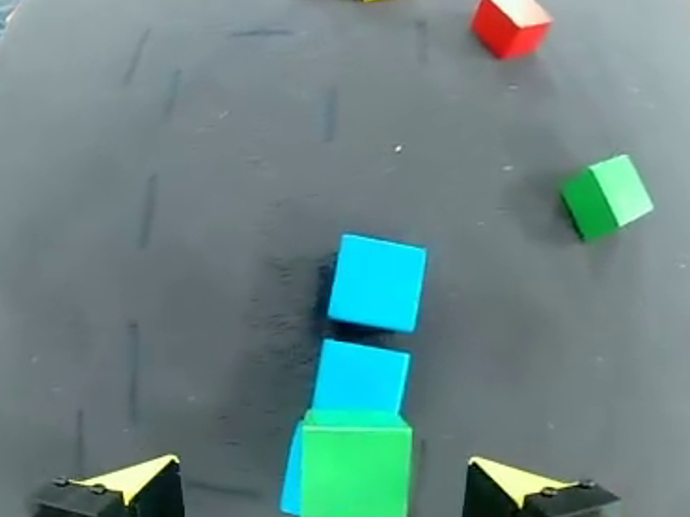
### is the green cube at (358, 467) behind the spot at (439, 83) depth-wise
No.

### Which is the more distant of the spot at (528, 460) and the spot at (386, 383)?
The spot at (528, 460).

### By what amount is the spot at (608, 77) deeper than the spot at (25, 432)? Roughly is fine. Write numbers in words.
Five centimetres.

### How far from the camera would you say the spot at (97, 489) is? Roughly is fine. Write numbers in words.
Six centimetres.

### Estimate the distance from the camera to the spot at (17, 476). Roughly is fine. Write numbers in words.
Fourteen centimetres.

